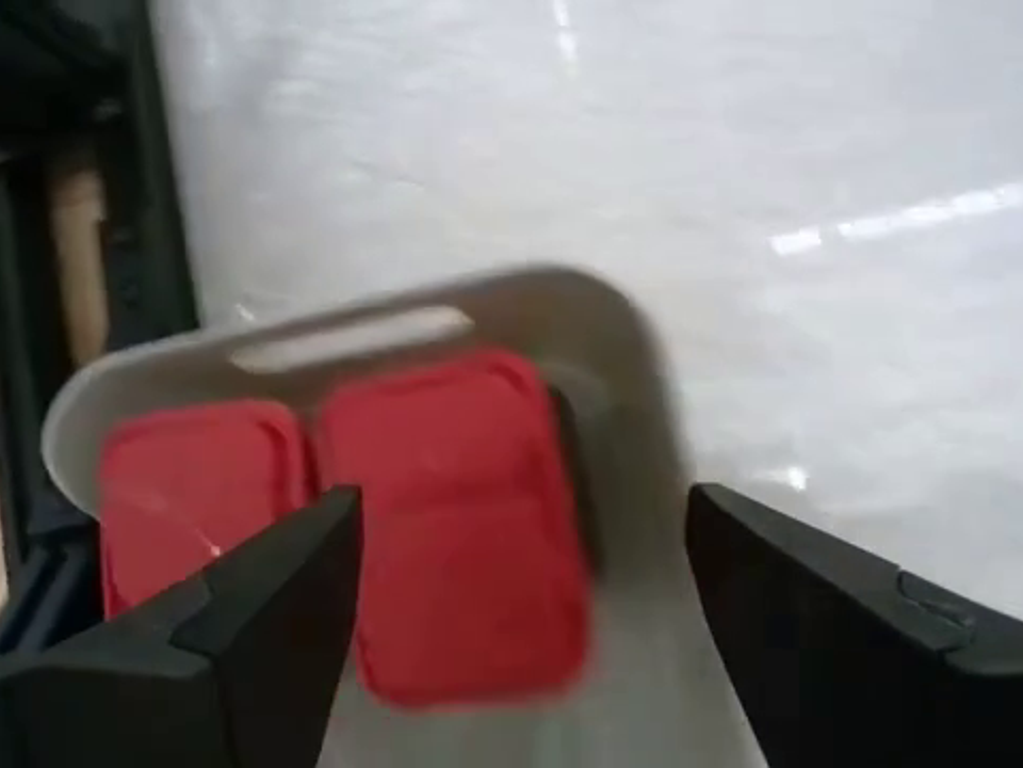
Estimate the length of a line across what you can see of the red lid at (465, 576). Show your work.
Actual size ≈ 6.5 cm
Endpoints: (425, 370), (489, 700)
Size in the image = sqrt((489 - 425)^2 + (700 - 370)^2) = 336 px
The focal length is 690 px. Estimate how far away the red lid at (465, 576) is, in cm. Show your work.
Depth = focal length * actual size / size in the image = 690 * 6.5 / 336 = 13.3 cm
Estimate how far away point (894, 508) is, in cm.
19.3
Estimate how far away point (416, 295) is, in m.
0.146
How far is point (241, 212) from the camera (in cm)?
24.4
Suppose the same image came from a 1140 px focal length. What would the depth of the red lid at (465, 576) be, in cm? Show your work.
Depth = focal length * actual size / size in the image = 1140 * 6.5 / 336 = 22.1 cm
